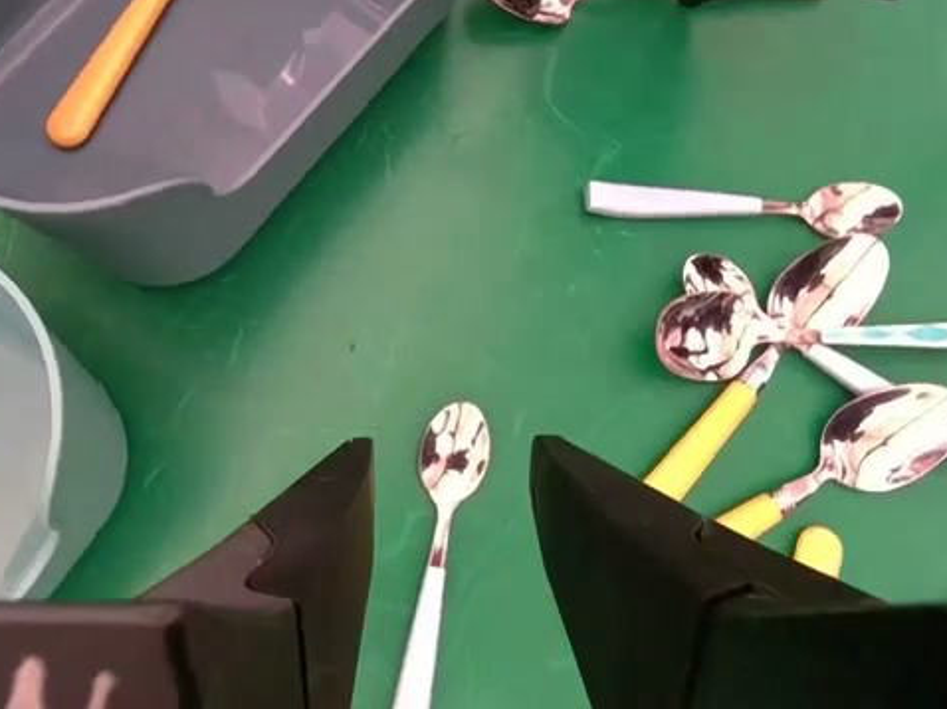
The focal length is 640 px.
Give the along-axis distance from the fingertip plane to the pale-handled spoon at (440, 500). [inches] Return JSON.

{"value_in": 5.5}

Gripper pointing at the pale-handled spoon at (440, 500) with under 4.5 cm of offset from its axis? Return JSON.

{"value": false}

